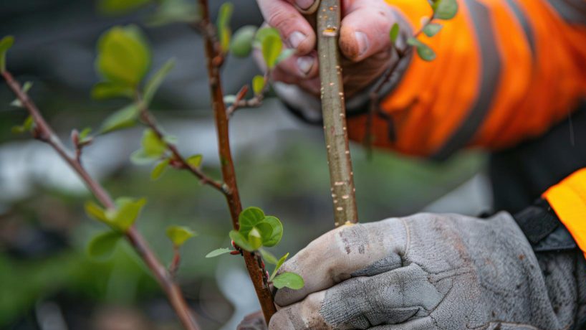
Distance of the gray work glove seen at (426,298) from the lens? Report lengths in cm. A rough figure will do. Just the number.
45
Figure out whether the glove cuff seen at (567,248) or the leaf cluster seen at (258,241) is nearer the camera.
leaf cluster
